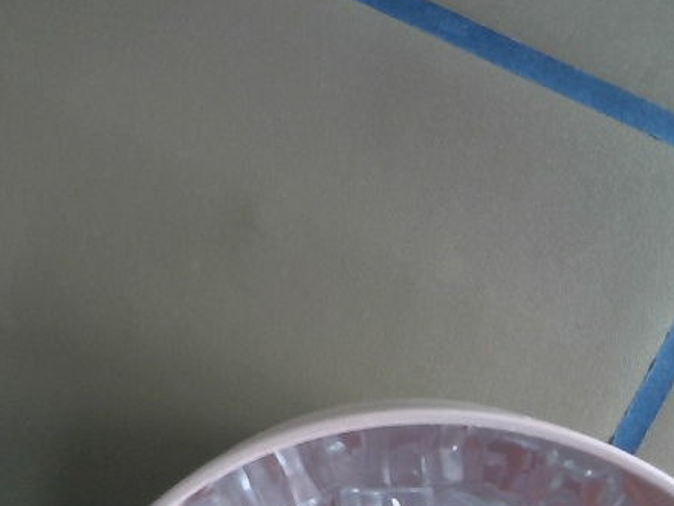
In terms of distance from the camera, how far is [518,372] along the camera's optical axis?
26.2 cm

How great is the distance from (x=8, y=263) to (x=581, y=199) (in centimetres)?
21.2

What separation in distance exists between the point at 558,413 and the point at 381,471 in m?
0.090

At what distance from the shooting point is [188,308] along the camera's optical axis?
26.1 centimetres

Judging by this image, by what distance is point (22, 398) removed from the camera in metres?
0.263

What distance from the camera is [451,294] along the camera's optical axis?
260mm

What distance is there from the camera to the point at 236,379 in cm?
26.2

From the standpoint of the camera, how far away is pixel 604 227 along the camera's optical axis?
0.258m

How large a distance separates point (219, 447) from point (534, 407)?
0.387 feet

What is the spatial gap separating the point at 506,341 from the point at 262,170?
109 millimetres

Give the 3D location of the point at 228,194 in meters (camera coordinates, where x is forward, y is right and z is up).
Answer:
(0.258, -0.040, 0.021)

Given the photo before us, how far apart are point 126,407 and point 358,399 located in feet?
0.290

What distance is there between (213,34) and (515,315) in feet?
0.489

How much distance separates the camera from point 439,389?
26.2 centimetres

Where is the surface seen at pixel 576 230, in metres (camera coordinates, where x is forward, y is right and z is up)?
(0.259, 0.085, 0.008)

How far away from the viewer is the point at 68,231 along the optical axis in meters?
0.259

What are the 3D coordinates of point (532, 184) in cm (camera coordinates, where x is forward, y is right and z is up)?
(25.8, 6.9, 2.4)

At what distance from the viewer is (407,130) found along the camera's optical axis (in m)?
0.256
